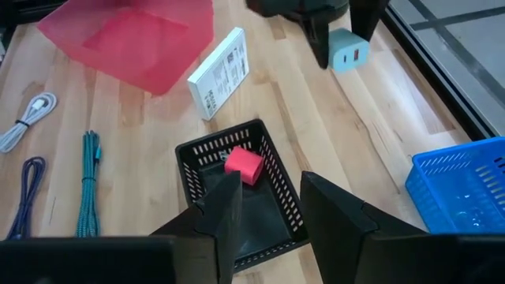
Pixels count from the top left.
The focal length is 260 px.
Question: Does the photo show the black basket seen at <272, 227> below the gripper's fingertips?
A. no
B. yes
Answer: B

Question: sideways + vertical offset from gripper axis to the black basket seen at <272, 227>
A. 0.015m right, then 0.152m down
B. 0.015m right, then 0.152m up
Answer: A

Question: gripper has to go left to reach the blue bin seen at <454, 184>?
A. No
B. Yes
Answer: A

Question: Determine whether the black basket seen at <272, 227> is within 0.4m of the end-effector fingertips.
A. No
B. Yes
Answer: B

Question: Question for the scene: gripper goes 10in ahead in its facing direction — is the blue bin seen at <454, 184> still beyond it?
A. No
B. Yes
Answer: A

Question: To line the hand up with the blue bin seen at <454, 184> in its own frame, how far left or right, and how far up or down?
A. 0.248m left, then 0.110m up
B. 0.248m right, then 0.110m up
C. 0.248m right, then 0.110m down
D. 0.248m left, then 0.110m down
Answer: C

